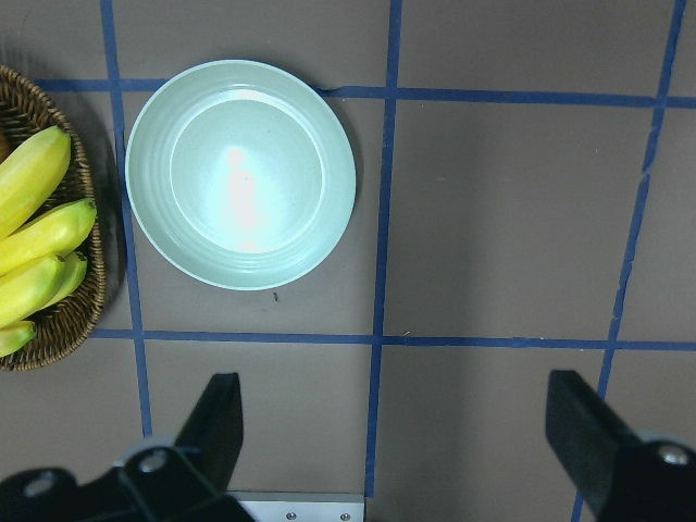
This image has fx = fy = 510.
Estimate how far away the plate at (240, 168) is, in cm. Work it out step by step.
Actual span: about 19.5 cm
Opposite edges: (157, 91), (324, 258)
Apparent span = sqrt((324 - 157)^2 + (258 - 91)^2) = 236 px
Distance = focal length * actual span / apparent span = 510 * 19.5 / 236 = 42.1 cm
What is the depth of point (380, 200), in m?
0.47
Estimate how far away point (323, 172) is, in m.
0.45
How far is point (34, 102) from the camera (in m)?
0.41
